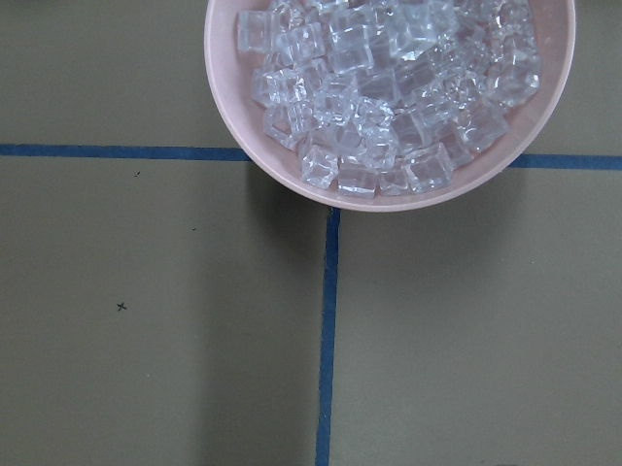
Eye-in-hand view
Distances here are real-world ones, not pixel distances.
The point at <362, 23> lies at a distance from the point at <296, 335> of about 22.4cm.
The distance between the lens and the point at <310, 79> is 29.1cm.
Between the point at <310, 79> and the point at <285, 149>, the distance is 4.8cm.
In this image, the depth of the point at <362, 23> is roughly 28.3cm.
